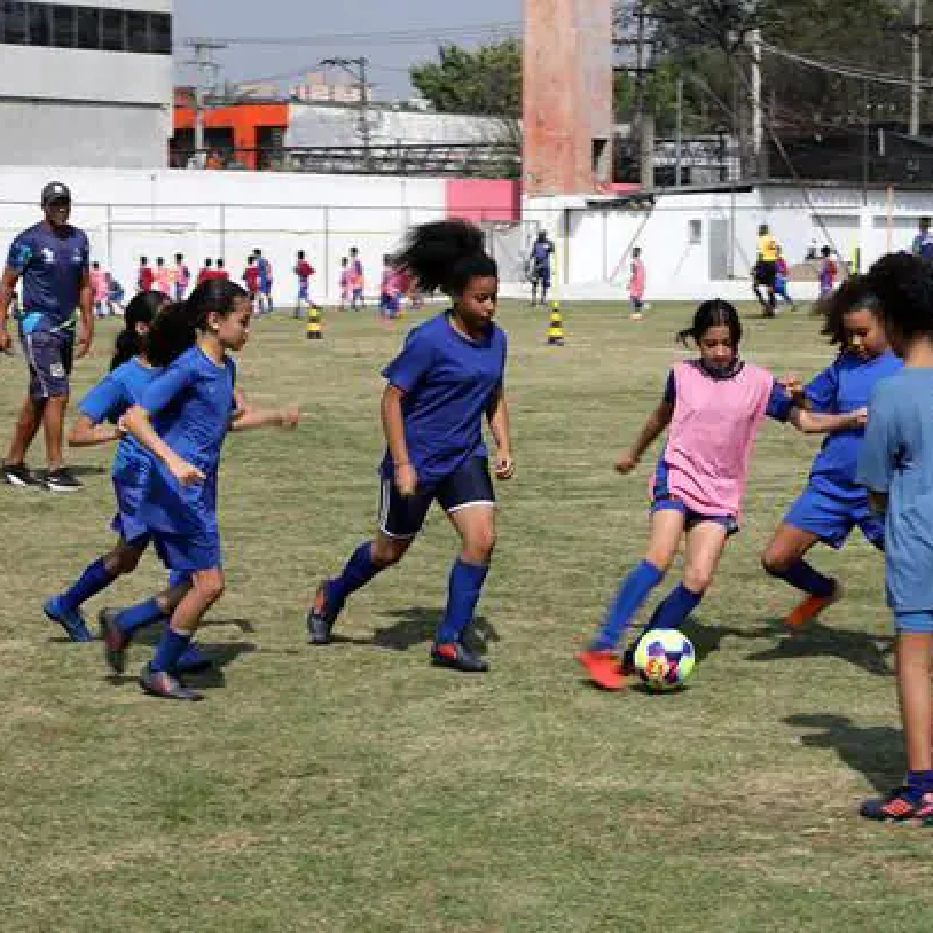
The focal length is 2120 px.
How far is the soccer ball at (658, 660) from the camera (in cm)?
881.2
